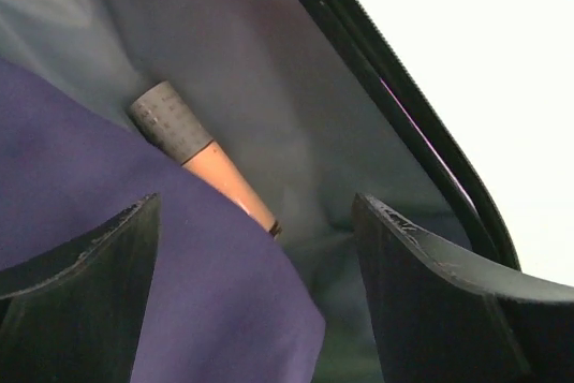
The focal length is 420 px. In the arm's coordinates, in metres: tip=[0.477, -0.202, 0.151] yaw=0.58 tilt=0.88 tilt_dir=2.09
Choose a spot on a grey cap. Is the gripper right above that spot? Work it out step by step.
Grey cap: at (194, 150)
Where the gripper would land: (245, 174)
Offset right in the image ≈ -0.030 m
Offset up in the image ≈ 0.015 m
Image right, in the arm's axes = (cos(yaw), sin(yaw)) = (cos(0.58), sin(0.58)) = (0.836, 0.548)
Image up, in the arm's axes = (-sin(yaw), cos(yaw)) = (-0.548, 0.836)
Move = offset right × image right + offset up × image up = -0.030 × (0.836, 0.548) + 0.015 × (-0.548, 0.836) = (-0.033, -0.004) m
Goal = tip + move = (0.477, -0.202) + (-0.033, -0.004) = (0.444, -0.206) m
Length of the move = √((-0.033)² + (-0.004)²) = 0.033 m
Lined up (within 0.02 m)? 0.033 ≥ 0.02, so no
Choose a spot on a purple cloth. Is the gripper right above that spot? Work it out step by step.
Purple cloth: at (43, 211)
Where the gripper would land: (245, 174)
Offset right in the image ≈ -0.094 m
Offset up in the image ≈ -0.012 m
Image right, in the arm's axes = (cos(yaw), sin(yaw)) = (cos(0.58), sin(0.58)) = (0.836, 0.548)
Image up, in the arm's axes = (-sin(yaw), cos(yaw)) = (-0.548, 0.836)
Move = offset right × image right + offset up × image up = -0.094 × (0.836, 0.548) + (-0.012) × (-0.548, 0.836) = (-0.072, -0.062) m
Goal = tip + move = (0.477, -0.202) + (-0.072, -0.062) = (0.405, -0.264) m
Length of the move = √((-0.072)² + (-0.062)²) = 0.095 m
Lined up (within 0.02 m)? 0.095 ≥ 0.02, so no
